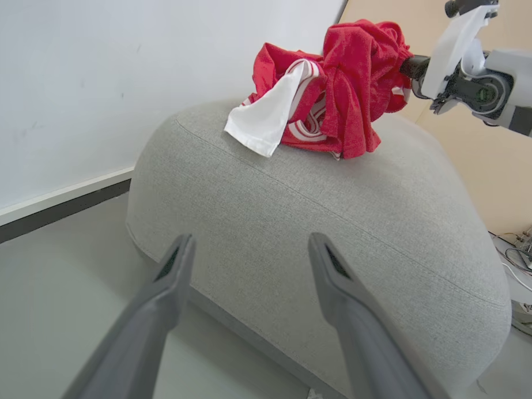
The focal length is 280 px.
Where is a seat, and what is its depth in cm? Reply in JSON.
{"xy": [336, 230], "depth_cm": 33.0}
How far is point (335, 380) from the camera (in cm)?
38.8
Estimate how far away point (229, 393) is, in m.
0.44
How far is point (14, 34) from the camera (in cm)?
36.0
